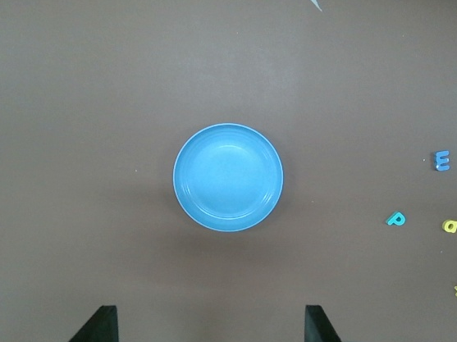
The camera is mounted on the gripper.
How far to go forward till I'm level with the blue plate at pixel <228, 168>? 0.427 meters more.
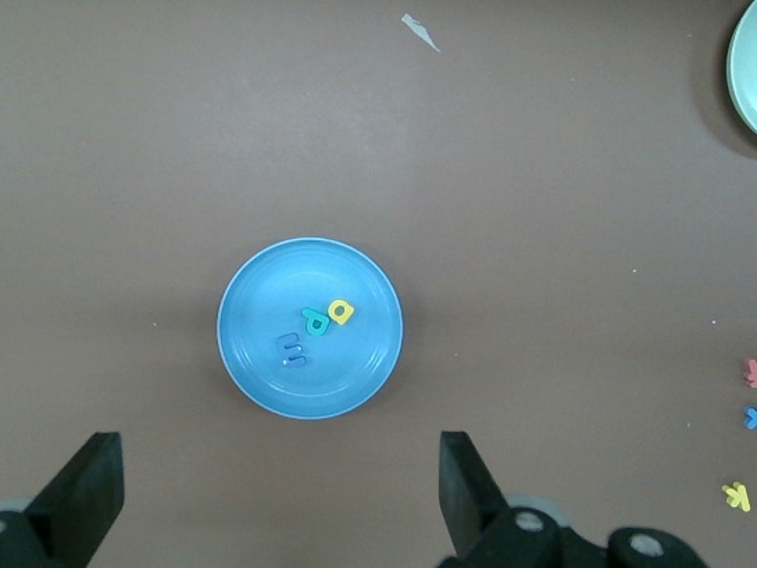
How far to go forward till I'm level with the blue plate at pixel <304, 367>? 0.417 meters more.
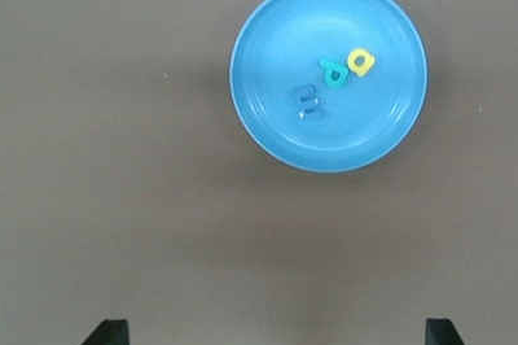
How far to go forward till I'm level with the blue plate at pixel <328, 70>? 0.356 meters more.
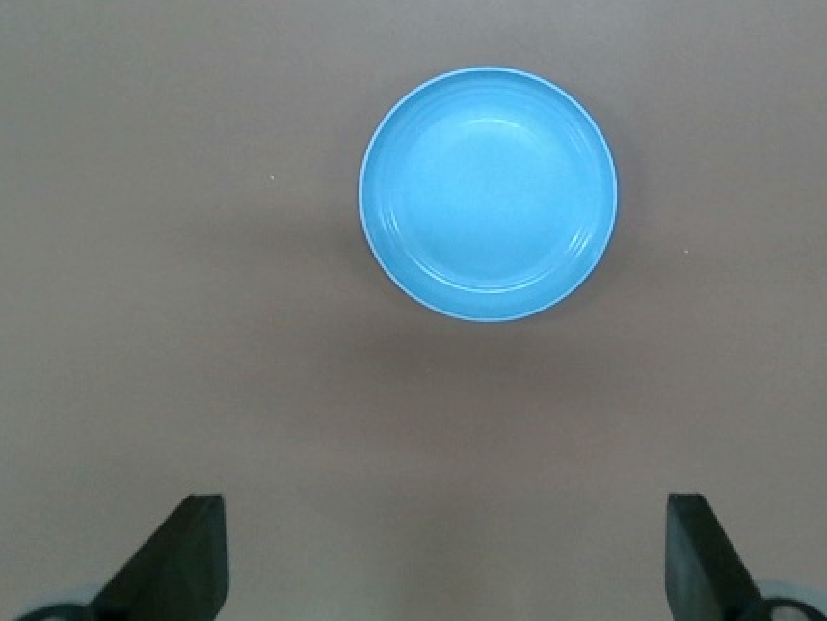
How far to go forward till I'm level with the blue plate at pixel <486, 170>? 0.427 meters more.
